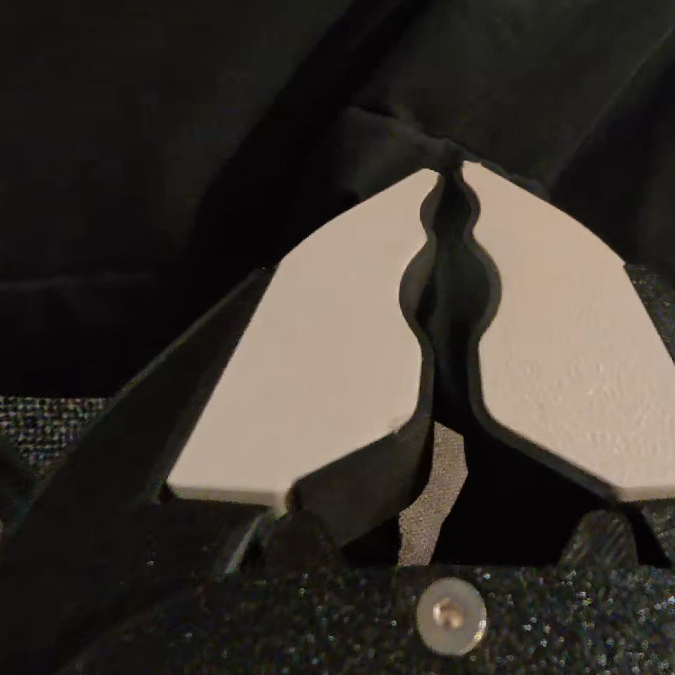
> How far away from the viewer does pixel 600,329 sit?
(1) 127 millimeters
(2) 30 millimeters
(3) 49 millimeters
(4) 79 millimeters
4
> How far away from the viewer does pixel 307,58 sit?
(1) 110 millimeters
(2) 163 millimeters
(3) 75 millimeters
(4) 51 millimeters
2
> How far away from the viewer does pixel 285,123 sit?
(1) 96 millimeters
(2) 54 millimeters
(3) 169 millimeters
3
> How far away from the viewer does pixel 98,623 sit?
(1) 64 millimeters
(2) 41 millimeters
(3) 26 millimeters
1
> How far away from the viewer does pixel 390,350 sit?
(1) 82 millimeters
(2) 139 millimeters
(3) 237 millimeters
1
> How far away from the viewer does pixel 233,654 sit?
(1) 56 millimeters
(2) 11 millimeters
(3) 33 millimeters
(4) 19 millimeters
1
